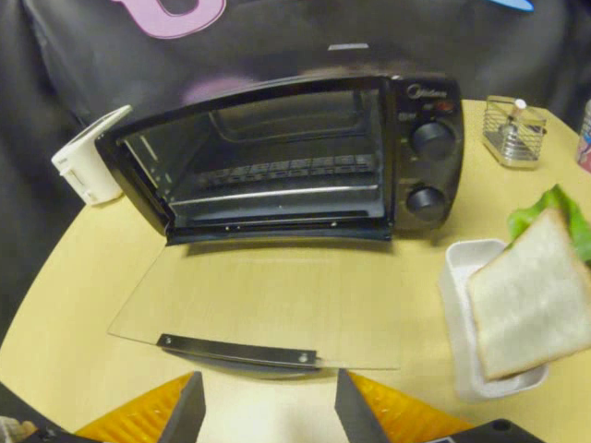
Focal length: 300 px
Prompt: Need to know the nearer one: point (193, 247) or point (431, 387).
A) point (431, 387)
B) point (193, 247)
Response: A

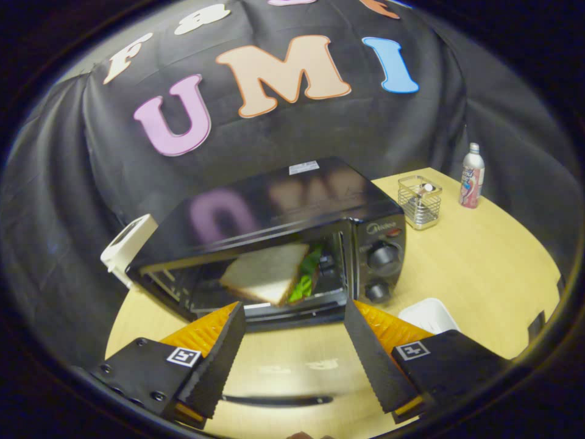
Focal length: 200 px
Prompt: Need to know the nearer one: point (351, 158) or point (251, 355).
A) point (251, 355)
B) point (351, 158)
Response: A

